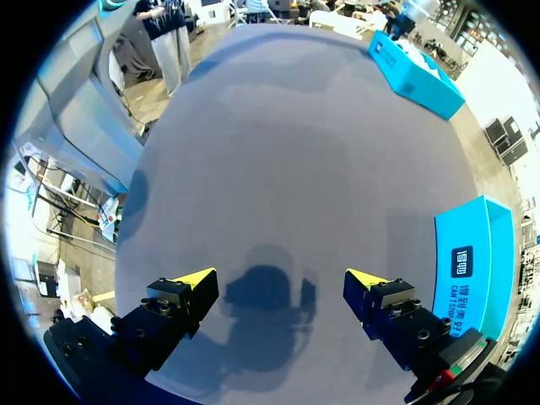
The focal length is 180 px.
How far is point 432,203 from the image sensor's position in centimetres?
28.6

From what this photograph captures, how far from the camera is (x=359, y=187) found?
0.934ft

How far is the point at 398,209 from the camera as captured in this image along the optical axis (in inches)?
10.90

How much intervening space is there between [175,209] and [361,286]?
11.15 inches

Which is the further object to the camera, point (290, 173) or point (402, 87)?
point (402, 87)

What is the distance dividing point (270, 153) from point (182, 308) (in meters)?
0.272

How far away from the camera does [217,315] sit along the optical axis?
0.215 meters

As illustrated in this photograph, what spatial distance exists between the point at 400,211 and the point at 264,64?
509 mm

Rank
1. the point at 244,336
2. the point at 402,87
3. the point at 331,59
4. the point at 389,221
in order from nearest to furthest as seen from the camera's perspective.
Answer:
the point at 244,336 → the point at 389,221 → the point at 402,87 → the point at 331,59

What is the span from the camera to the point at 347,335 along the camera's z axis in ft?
0.698

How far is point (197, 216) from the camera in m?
0.256

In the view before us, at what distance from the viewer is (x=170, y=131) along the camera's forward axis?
0.995 feet

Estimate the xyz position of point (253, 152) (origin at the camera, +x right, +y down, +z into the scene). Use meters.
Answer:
(-0.049, -0.095, 0.294)

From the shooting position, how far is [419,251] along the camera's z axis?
25.5cm

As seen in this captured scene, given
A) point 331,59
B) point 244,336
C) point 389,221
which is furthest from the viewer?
point 331,59

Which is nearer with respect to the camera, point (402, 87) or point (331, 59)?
point (402, 87)

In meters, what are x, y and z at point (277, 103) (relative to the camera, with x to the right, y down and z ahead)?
(-0.010, -0.222, 0.333)

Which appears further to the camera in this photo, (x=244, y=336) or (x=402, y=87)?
(x=402, y=87)

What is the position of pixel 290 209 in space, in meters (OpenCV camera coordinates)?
(0.013, 0.003, 0.267)

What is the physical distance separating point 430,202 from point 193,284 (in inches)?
16.83

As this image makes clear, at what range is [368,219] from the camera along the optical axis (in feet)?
0.881

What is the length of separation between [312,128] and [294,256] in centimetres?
23.7

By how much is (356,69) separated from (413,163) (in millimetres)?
372
